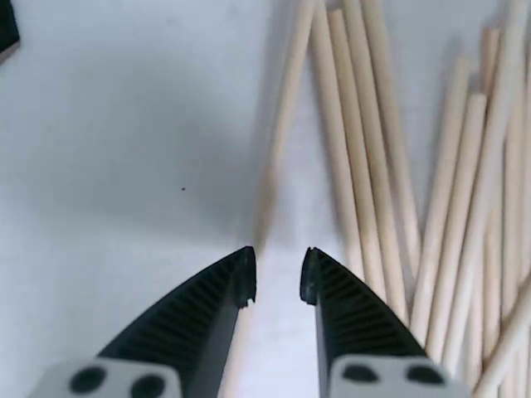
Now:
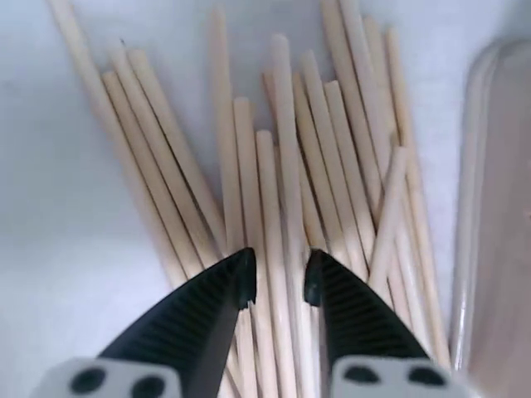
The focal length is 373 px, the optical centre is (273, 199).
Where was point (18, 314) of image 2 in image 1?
[188, 243]
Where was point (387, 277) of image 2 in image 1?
out of view
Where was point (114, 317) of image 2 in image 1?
[273, 259]
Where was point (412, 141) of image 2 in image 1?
out of view
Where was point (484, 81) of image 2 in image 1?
out of view
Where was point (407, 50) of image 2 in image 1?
out of view
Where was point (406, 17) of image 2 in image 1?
out of view
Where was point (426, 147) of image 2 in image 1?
out of view
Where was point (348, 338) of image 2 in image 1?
on the gripper
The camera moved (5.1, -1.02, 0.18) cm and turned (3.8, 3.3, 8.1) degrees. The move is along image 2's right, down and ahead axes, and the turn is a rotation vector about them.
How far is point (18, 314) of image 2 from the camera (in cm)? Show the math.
Same point in image 1: (188, 243)
Lens distortion: small
Without the rotation = (188, 243) rotated by (-3.8, -3.3, -8.1) degrees = (173, 283)
Disparity in x = 173 - 18 = 155 px
Pixels from centre = 173 - 273 = -100 px
Depth = (focal length × move right - pixels from centre × move ahead) / disparity = (373 × 5.1 - (-100) × 0.18) / 155 = (1902.3 - (-18)) / 155 = 1920.3 / 155 = 12.4 cm
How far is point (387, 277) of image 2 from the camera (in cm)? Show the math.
Same point in image 1: out of view, so can't triangulate
Depth by eye ≈ 14.3 cm
